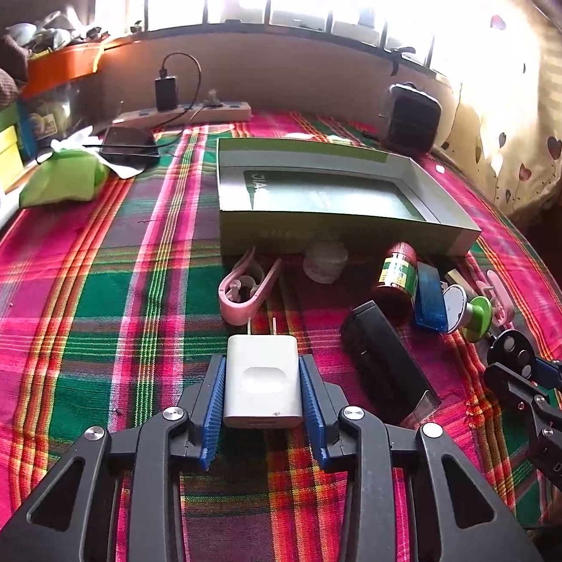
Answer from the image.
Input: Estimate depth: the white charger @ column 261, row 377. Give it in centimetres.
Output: 10.6 centimeters
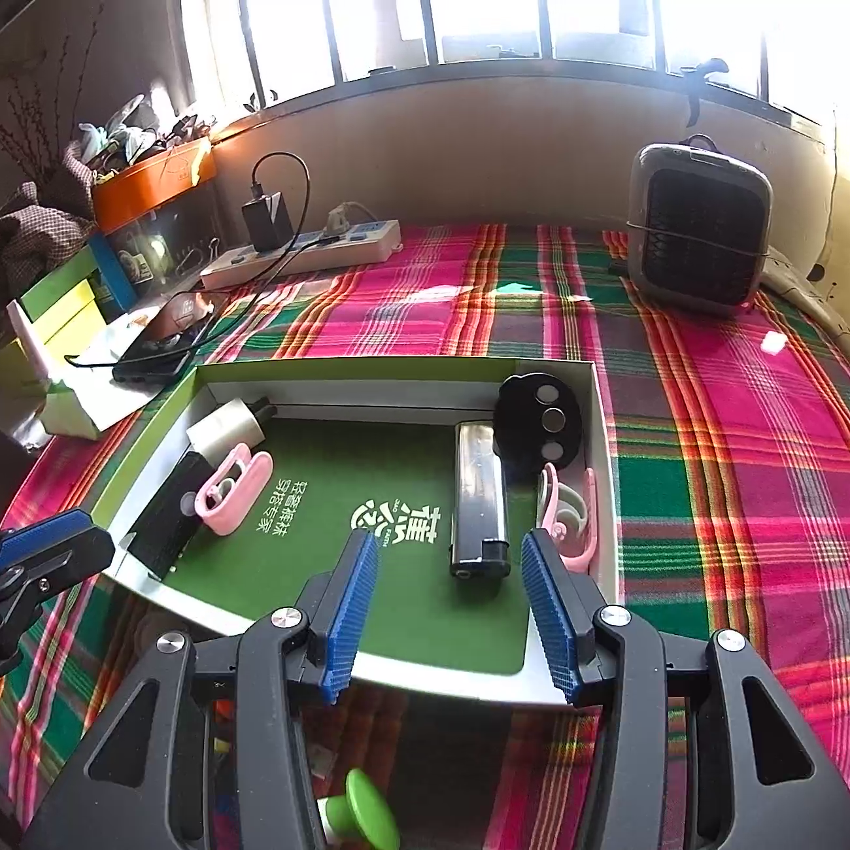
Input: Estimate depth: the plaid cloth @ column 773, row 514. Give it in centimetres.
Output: 14.8 centimeters
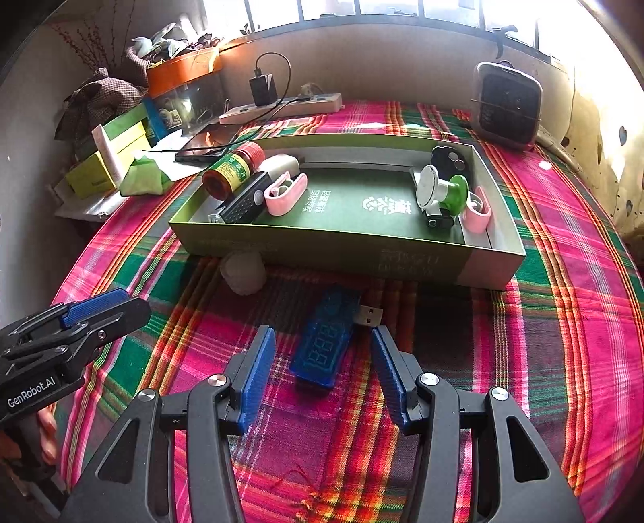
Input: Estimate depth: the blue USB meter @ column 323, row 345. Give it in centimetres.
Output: 11.4 centimeters
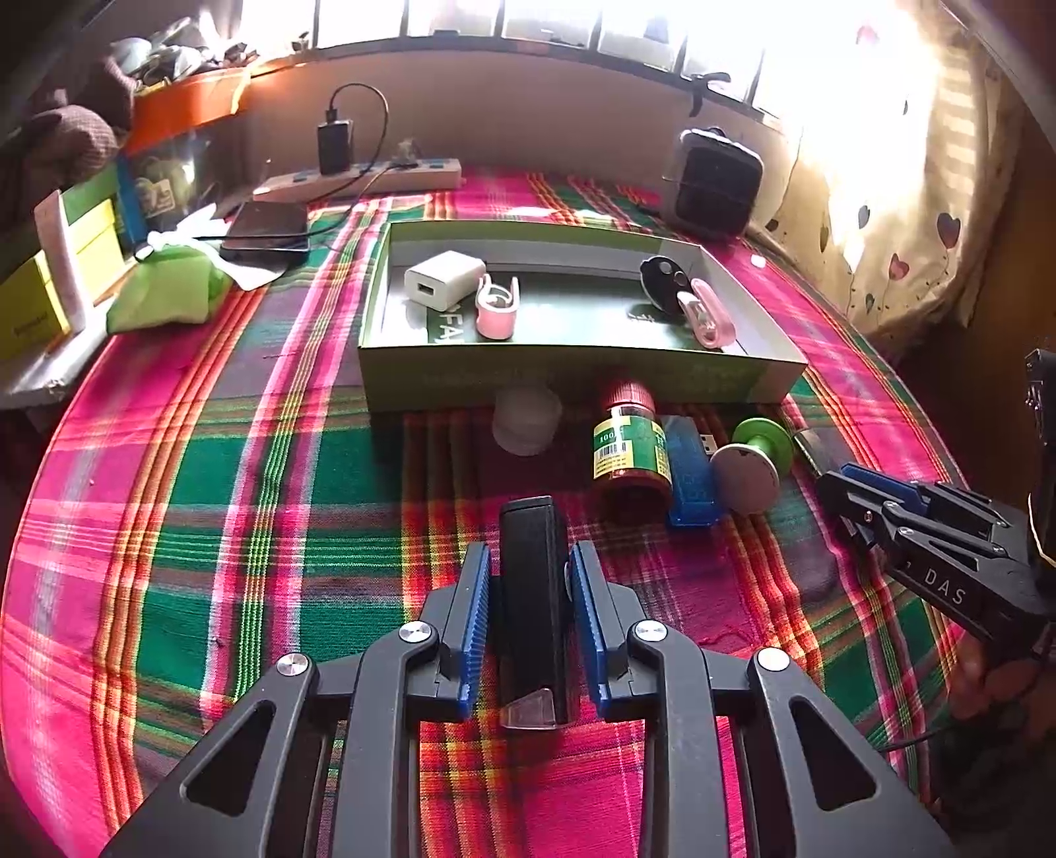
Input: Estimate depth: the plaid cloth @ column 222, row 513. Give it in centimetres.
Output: 12.9 centimeters
